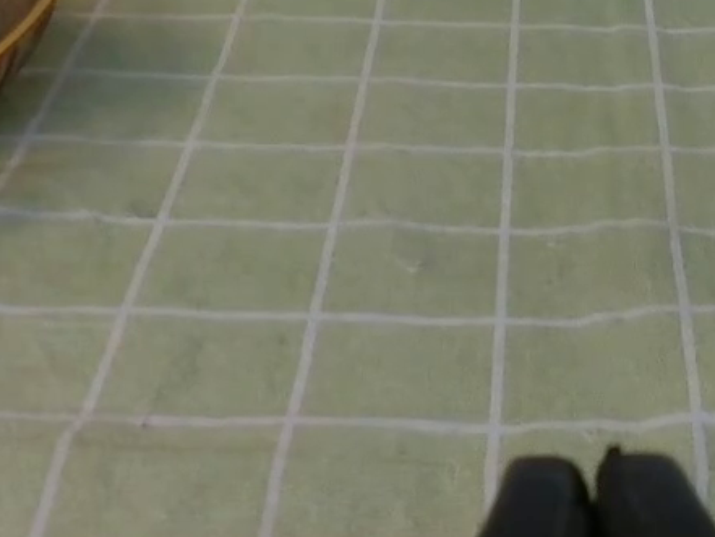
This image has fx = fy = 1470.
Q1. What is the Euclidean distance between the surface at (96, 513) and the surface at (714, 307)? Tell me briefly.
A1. Straight line: 0.163m.

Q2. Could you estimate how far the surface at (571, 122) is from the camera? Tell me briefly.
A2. Around 0.463m.

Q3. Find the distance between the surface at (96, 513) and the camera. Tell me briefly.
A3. Looks like 0.338m.

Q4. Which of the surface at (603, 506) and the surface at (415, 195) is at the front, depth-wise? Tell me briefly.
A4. The surface at (603, 506) is the nearer one.

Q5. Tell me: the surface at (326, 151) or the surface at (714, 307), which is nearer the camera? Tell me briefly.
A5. The surface at (714, 307) is in front.

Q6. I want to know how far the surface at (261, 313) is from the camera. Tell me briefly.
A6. That's 0.391m.

